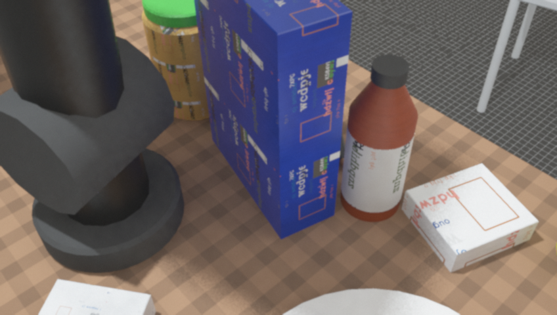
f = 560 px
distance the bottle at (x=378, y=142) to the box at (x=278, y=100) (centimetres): 10.8
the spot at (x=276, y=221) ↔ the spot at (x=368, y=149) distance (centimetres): 11.3
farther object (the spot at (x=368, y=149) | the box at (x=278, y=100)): spot at (x=368, y=149)
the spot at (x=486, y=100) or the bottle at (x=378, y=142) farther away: spot at (x=486, y=100)
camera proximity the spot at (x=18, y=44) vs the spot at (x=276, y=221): spot at (x=18, y=44)
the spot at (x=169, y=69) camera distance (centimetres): 60.6
